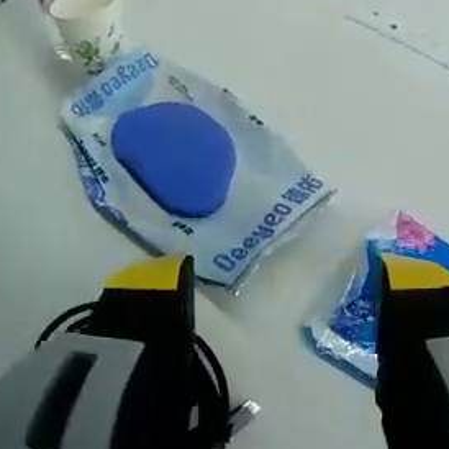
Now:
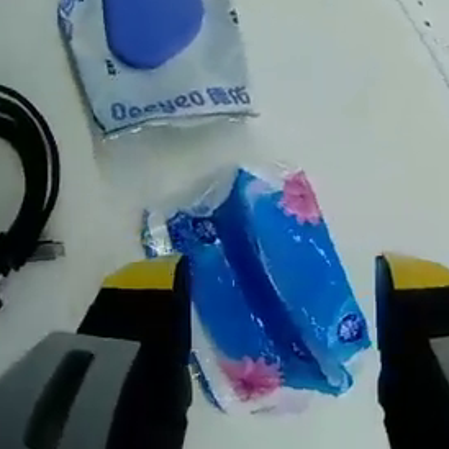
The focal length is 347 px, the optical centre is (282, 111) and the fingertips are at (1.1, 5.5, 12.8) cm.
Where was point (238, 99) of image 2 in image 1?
[312, 187]
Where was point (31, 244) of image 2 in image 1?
[228, 423]
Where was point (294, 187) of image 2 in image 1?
[403, 228]
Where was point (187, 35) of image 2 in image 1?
[229, 158]
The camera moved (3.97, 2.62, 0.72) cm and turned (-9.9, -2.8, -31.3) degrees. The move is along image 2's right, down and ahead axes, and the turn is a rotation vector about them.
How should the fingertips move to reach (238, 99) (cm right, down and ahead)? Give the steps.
In image 1: (312, 187)
Lens distortion: small
Corrected for the turn = (312, 187) rotated by (9.9, 2.8, 31.3) degrees = (300, 138)
Disparity in x = 300 - 238 = 62 px
Pixels from centre = 300 - 282 = 18 px
Depth = (focal length × move right - pixels from centre × move ahead) / disparity = (347 × 3.97 - 18 × 0.72) / 62 = (1377.59 - 12.96) / 62 = 1364.63 / 62 = 22.0 cm
Right of the camera = (x - centre x) × depth / focal length = (238 - 282) × 22.0 / 347 = -2.8 cm
Down from the camera = (y - centre y) × depth / focal length = (99 - 111) × 22.0 / 347 = -0.8 cm
Offset = (right, down, depth) - fingertips = (-2.8, -0.8, 22.0) - (1.1, 5.5, 12.8) = (-3.9, -6.3, 9.2) cm
Between the fingers? no
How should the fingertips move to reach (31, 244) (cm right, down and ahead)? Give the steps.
In image 1: (228, 423)
Lens distortion: too large to triangulate
Depth ≈ 13.4 cm
Right of the camera ≈ -12.9 cm
Down from the camera ≈ 6.9 cm
Offset = (right, down, depth) - fingertips = (-12.9, 6.9, 13.4) - (1.1, 5.5, 12.8) = (-14.0, 1.4, 0.6) cm
Between the fingers? no
